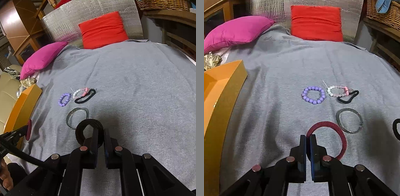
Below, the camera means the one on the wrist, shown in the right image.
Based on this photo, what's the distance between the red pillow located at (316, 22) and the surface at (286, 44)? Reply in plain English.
Around 38.1 centimetres, point to point.
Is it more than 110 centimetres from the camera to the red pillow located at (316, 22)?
no
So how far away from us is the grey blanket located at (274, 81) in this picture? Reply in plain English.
Depth: 30.3 centimetres.
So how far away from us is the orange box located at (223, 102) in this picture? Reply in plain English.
Around 19.4 centimetres.
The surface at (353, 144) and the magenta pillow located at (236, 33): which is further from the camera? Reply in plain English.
The magenta pillow located at (236, 33), I'd say.
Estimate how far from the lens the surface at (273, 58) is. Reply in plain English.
Roughly 41.5 centimetres.
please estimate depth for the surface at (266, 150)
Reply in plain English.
Around 16.8 centimetres.
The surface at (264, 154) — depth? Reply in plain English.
Depth: 16.2 centimetres.
